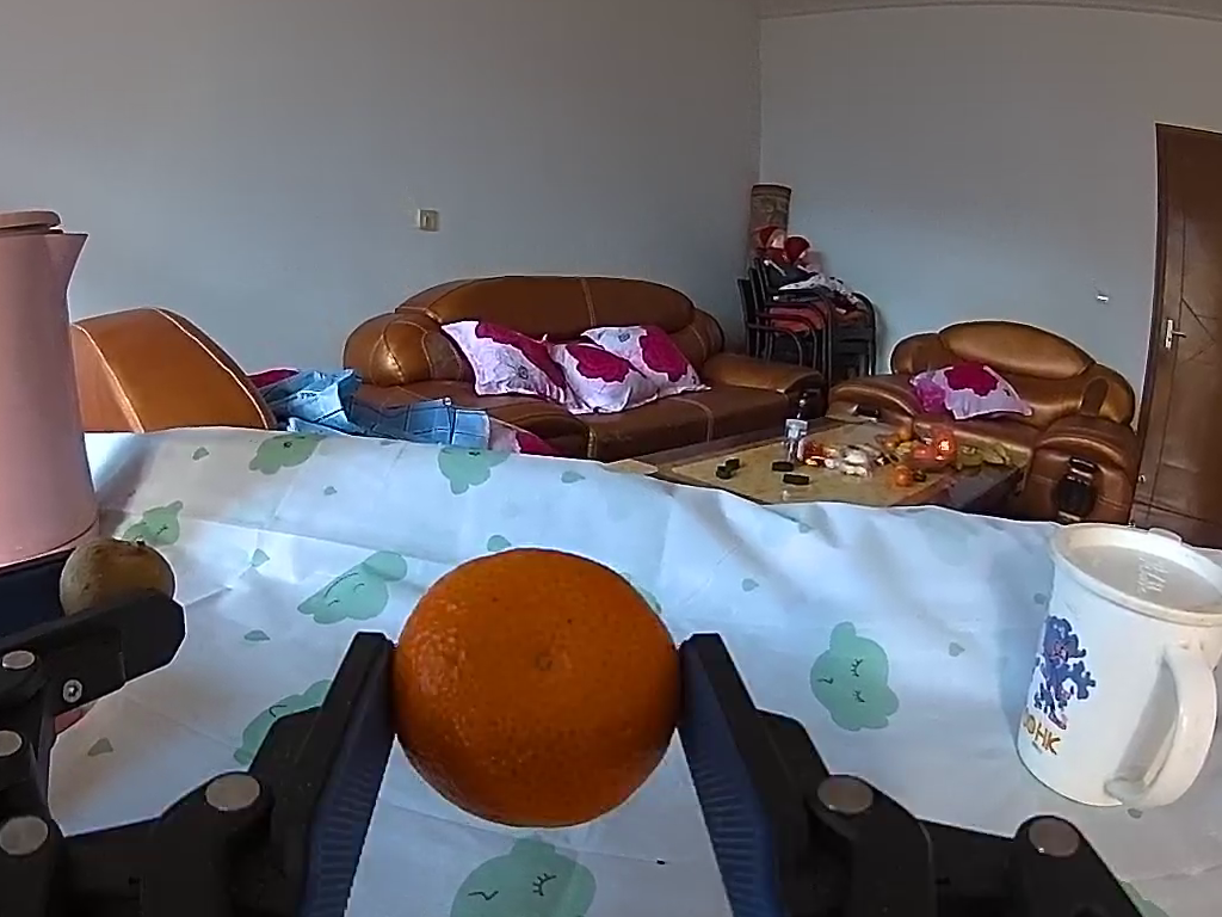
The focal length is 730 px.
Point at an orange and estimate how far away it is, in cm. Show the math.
Location: (534, 671)
Opposite edges: (393, 688), (679, 688)
Size in pixels = 679 − 393 = 286 px
Real size ≈ 4.3 cm
Depth = focal length × real size / size in pixels = 730 × 4.3 / 286 = 11.0 cm
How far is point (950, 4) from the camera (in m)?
3.196
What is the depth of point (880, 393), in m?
3.100
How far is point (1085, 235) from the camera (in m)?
2.962
